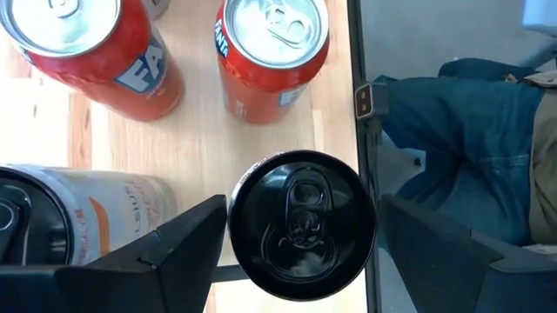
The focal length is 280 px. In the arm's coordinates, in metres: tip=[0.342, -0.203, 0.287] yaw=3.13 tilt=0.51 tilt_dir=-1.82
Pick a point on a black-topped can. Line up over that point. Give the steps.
Black-topped can: pixel (300, 239)
Where the gripper would land: (306, 207)
Gap right in the picture ≈ -0.003 m
Gap up in the picture ≈ -0.012 m
Picture right, in the arm's axes = (cos(yaw), sin(yaw)) = (cos(3.13), sin(3.13)) = (-1.000, 0.012)
Picture up, in the arm's axes = (-sin(yaw), cos(yaw)) = (-0.012, -1.000)
Move = gap right × picture right + gap up × picture up = -0.003 × (-1.000, 0.012) + (-0.012) × (-0.012, -1.000) = (0.003, 0.012) m
Target = tip + move = (0.342, -0.203) + (0.003, 0.012) = (0.345, -0.191) m
Distance to move = √(0.003² + 0.012²) = 0.012 m
Lined up to begin with (within 0.02 m)? 0.012 < 0.02, so yes
